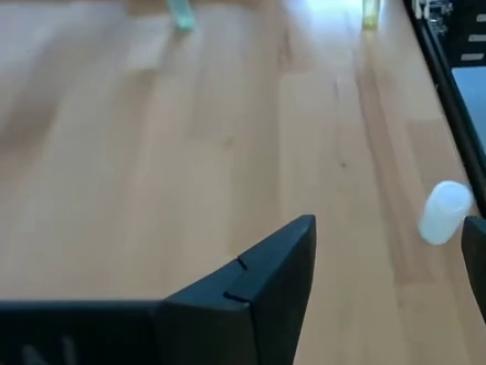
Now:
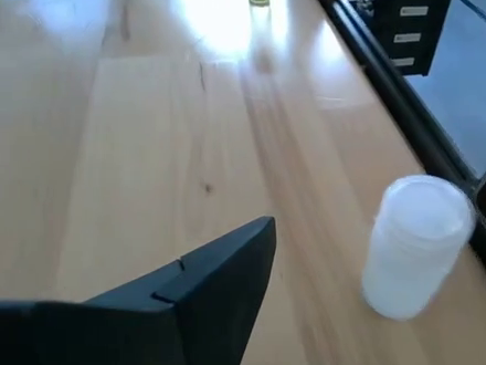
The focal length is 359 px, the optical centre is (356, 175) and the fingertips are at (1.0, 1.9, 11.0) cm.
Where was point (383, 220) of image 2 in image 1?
[430, 200]
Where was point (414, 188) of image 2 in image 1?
[447, 187]
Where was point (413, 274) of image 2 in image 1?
[442, 225]
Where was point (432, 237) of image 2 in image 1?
[451, 211]
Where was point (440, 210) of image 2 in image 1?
[457, 200]
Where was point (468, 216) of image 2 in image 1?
[470, 203]
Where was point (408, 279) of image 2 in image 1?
[439, 226]
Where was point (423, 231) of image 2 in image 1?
[448, 208]
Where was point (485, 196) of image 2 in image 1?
out of view
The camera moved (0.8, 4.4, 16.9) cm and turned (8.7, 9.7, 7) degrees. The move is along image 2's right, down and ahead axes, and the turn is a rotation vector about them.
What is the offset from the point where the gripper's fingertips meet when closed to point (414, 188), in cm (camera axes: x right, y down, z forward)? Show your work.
Same point in image 1: (447, 187)
Lens distortion: small
Without the rotation = (447, 187) rotated by (-8.7, -9.7, -7) degrees = (389, 234)
Parallax in y = 234 - 188 = 46 px
Pixels from centre = 234 - 175 = 59 px
Depth = (focal length · move down - pixels from centre · move ahead) / parallax = (359 · 4.4 - 59 · 16.9) / 46 = (1579.6 - 997.1) / 46 = 582.5 / 46 = 12.7 cm
Right of the camera = (x - centre x) · depth / focal length = (414 - 356) · 12.7 / 359 = 2.1 cm
Down from the camera = (y - centre y) · depth / focal length = (188 - 175) · 12.7 / 359 = 0.5 cm
From the fingertips = (right, down, depth) - fingertips = (2.1, 0.5, 12.7) - (1.0, 1.9, 11.0) = (1.1, -1.4, 1.7) cm
Is that point where the fingertips would close? no
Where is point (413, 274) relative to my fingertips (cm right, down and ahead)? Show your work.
Same point in image 1: (442, 225)
Lens distortion: small
Without the rotation = (442, 225) rotated by (-8.7, -9.7, -7) degrees = (390, 273)
Parallax in x = 390 - 413 = -23 px
Pixels from centre = 390 - 356 = 34 px
Depth = (focal length · move right - pixels from centre · move ahead) / parallax = (359 · 0.8 - 34 · 16.9) / (-23) = (287.2 - 574.6) / (-23) = -287.4 / (-23) = 12.5 cm
Right of the camera = (x - centre x) · depth / focal length = (413 - 356) · 12.5 / 359 = 2.0 cm
Down from the camera = (y - centre y) · depth / focal length = (274 - 175) · 12.5 / 359 = 3.4 cm
From the fingertips = (right, down, depth) - fingertips = (2.0, 3.4, 12.5) - (1.0, 1.9, 11.0) = (1.0, 1.5, 1.5) cm
Is that point where the fingertips would close? no
